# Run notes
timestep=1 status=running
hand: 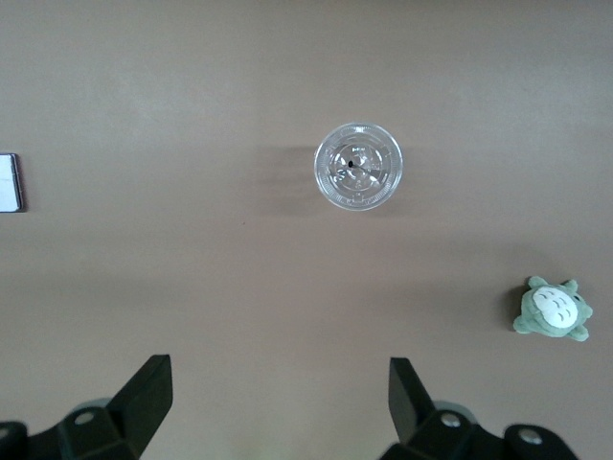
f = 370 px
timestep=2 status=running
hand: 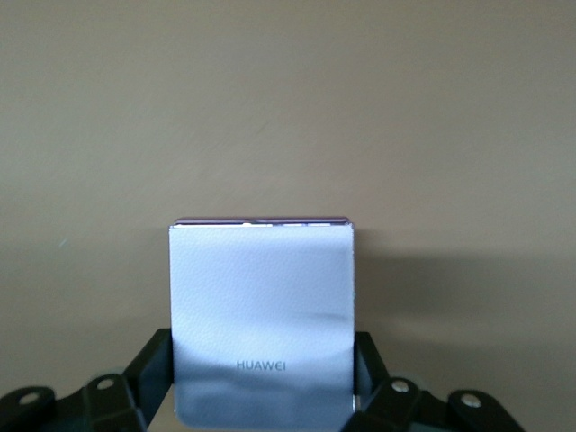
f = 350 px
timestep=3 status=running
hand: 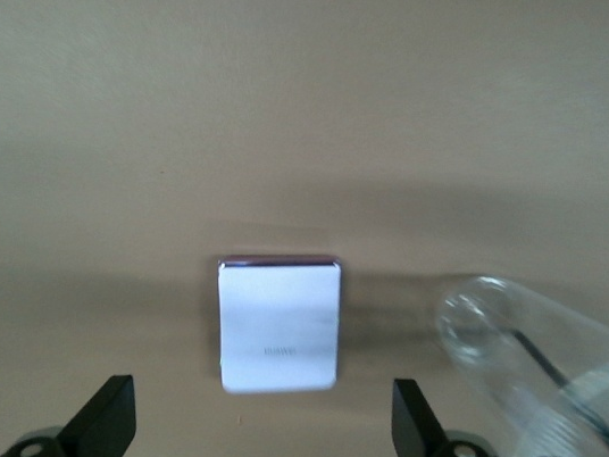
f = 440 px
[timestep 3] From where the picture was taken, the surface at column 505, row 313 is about 11.7 in away.
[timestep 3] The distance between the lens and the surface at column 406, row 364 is 11.9 in.
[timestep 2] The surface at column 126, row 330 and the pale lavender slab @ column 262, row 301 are 4.1 in apart.
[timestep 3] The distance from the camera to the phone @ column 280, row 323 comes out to 10.8 in.
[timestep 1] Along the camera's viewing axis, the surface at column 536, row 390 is 24.8 in out.
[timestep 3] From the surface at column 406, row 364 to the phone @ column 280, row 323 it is 3.7 in.
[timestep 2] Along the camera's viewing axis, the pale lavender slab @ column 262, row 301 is 5.3 in out.
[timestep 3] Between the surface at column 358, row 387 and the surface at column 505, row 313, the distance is 4.4 in.
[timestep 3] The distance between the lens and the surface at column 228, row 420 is 11.9 in.
